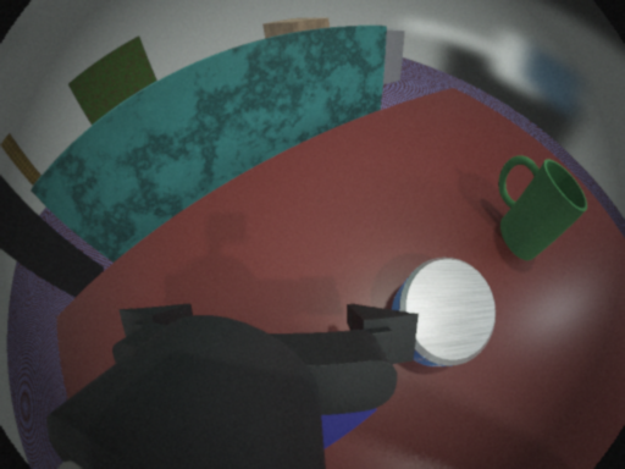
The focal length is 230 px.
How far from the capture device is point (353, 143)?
0.966 ft

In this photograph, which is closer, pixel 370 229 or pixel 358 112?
pixel 370 229

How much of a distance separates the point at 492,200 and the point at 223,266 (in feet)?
1.069

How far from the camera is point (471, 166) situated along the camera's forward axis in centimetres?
26.0

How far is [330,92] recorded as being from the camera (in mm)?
547

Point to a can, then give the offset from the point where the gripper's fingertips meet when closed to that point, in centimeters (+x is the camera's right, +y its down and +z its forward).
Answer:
(448, 312), offset (12.7, 0.2, -0.4)

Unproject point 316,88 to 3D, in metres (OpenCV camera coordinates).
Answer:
(0.011, -0.384, 0.515)

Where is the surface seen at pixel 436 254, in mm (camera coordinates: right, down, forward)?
(119, 19, 197)

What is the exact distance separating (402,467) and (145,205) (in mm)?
633

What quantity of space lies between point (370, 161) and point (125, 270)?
13.45 inches

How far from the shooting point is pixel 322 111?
585 mm

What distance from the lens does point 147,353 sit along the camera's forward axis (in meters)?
0.035

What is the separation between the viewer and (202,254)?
0.218 metres

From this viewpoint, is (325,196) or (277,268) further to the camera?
(325,196)

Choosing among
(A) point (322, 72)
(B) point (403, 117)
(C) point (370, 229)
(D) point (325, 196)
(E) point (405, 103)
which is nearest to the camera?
(C) point (370, 229)

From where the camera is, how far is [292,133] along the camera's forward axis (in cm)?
58.2

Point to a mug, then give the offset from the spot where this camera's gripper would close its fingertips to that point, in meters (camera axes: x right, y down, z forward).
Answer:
(540, 207), offset (0.245, -0.079, -0.003)

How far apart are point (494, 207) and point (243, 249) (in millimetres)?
302

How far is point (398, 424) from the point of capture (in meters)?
0.122
